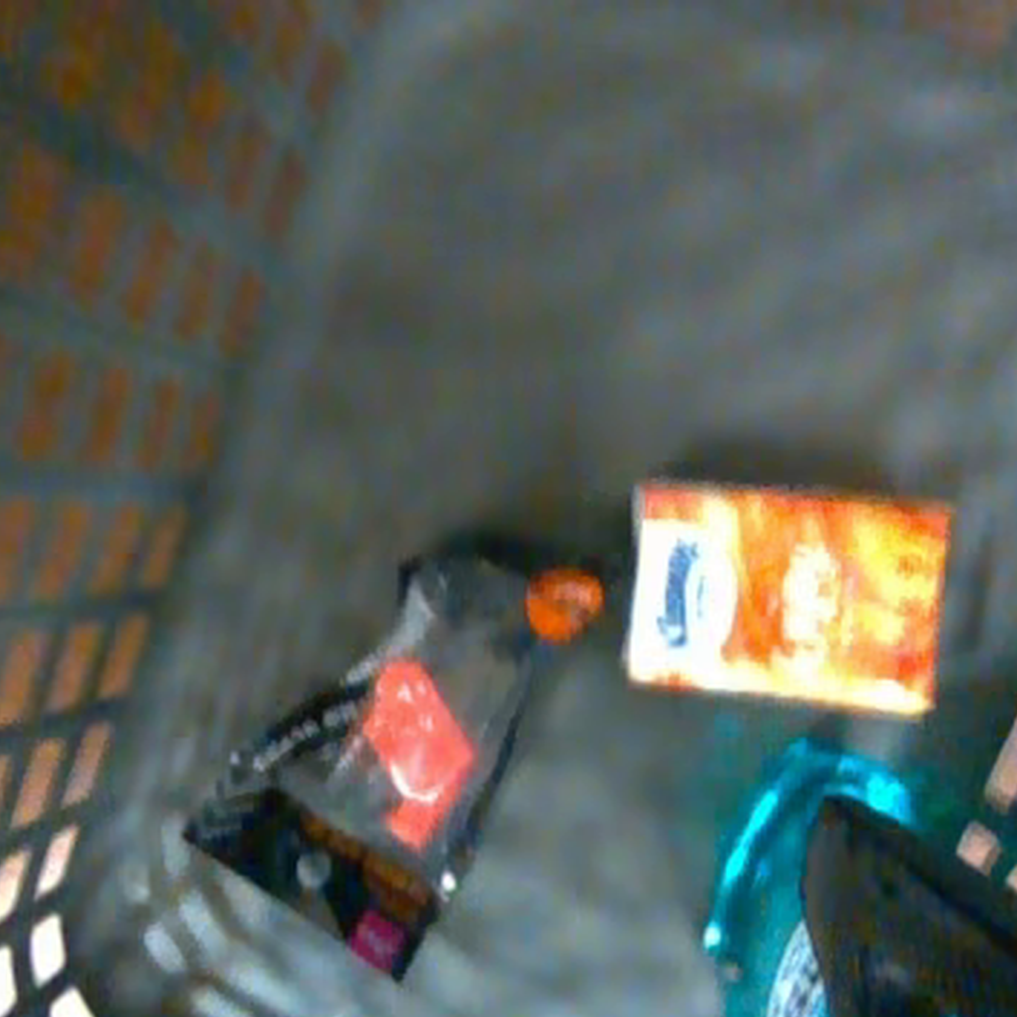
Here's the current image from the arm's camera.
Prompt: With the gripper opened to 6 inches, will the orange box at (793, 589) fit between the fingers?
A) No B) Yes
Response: B

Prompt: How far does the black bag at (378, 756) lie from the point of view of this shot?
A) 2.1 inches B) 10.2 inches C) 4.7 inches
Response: B

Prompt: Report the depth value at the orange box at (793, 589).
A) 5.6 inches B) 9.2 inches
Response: B

